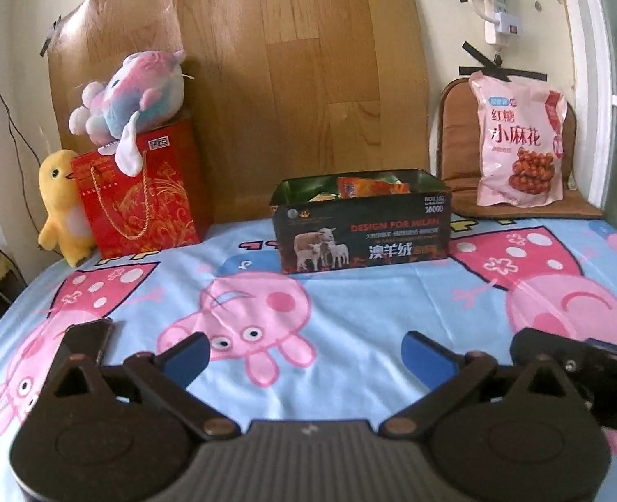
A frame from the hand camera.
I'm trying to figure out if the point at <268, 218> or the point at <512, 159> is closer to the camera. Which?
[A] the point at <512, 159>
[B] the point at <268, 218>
[A]
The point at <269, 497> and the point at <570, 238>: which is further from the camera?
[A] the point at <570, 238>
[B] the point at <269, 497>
[A]
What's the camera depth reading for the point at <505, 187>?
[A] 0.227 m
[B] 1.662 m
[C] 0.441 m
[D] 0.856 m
[C]
